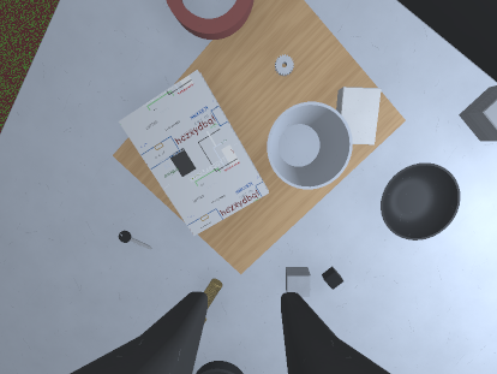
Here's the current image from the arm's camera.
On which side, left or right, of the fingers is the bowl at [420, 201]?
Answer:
right
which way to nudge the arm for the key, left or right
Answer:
left
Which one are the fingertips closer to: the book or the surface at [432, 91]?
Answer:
book
